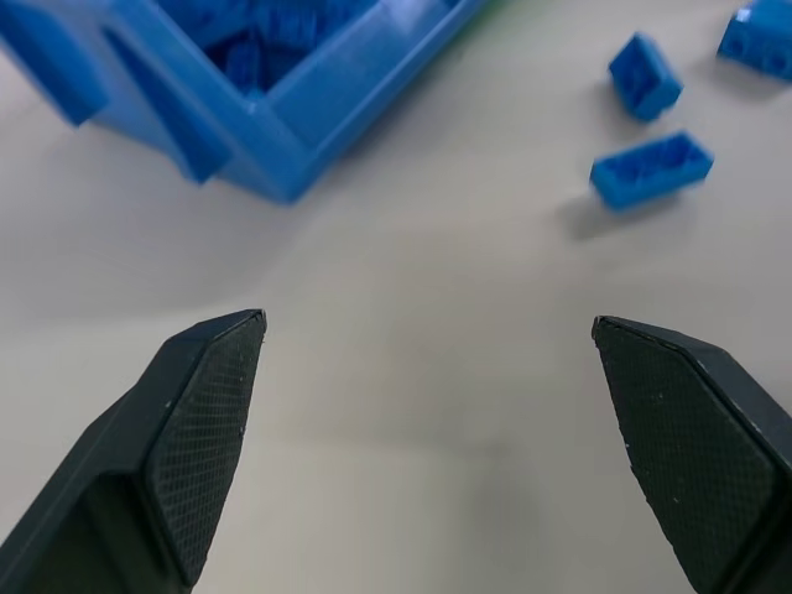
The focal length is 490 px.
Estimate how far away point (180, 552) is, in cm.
6.3
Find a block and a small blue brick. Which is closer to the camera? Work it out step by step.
Block: at (757, 37), depth ~ 17.9 cm
Small blue brick: at (652, 170), depth ~ 15.4 cm
Depths: 15.4 < 17.9
Closer: small blue brick
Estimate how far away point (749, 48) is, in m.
0.18
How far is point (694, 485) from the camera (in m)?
0.07
